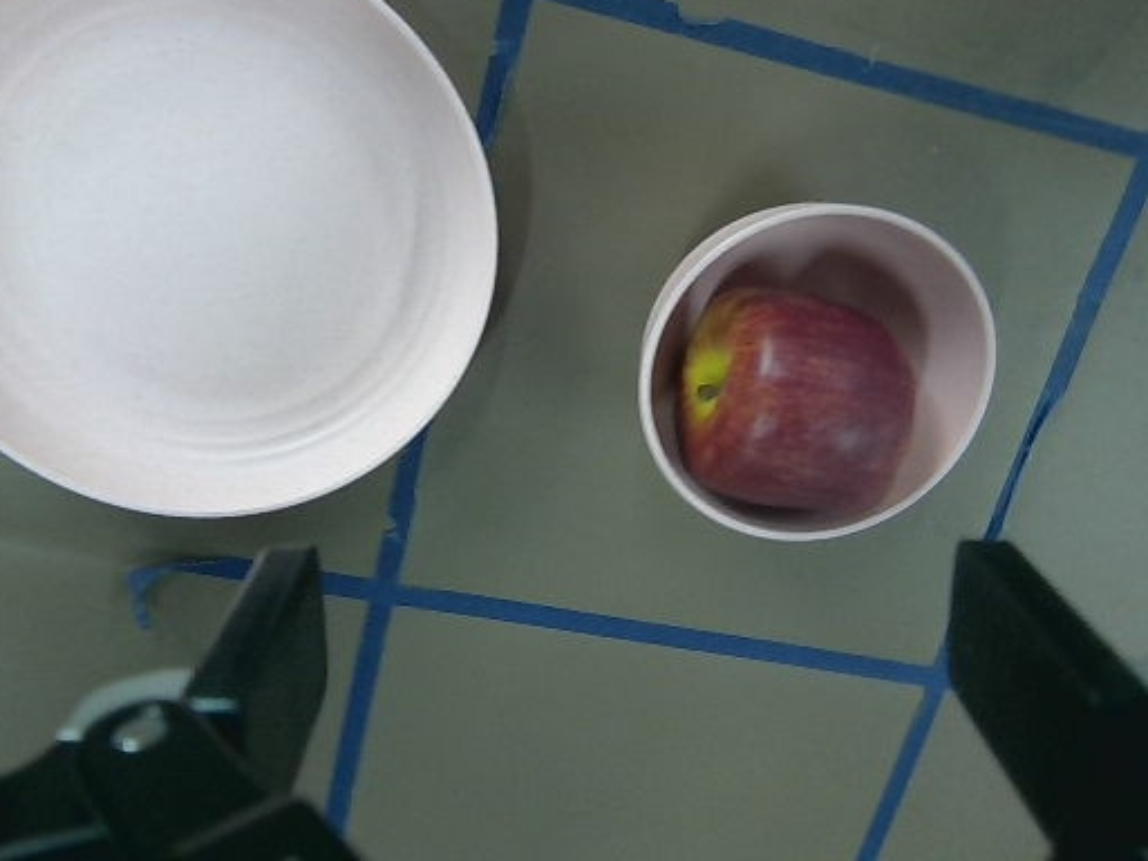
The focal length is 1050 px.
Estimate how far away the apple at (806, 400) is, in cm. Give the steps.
Physical span: about 7.5 cm
Edge pixels: (681, 386), (910, 413)
Apparent span = sqrt((910 - 681)^2 + (413 - 386)^2) = 231 px
Depth = focal length * physical span / apparent span = 1050 * 7.5 / 231 = 34.1 cm
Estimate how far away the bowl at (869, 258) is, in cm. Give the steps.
Physical span: about 11.4 cm
Edge pixels: (816, 204), (816, 537)
Apparent span = 537 - 204 = 333 px
Depth = focal length * physical span / apparent span = 1050 * 11.4 / 333 = 35.9 cm
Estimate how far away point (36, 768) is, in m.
0.10
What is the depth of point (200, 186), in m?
0.36
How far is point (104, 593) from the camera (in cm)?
40.2
